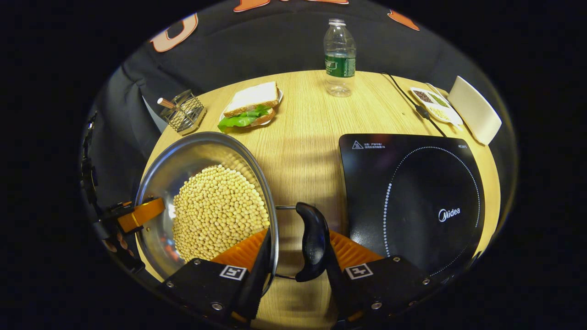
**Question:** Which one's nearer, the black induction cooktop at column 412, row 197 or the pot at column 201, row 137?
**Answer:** the black induction cooktop

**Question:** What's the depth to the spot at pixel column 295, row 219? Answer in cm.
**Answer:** 17.2 centimetres

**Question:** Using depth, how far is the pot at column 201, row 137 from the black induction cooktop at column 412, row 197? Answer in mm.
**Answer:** 254 millimetres

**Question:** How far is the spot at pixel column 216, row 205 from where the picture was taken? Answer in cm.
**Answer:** 18.5 centimetres

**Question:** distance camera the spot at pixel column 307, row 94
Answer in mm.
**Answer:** 283 millimetres

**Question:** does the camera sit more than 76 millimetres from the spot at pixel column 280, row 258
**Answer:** yes

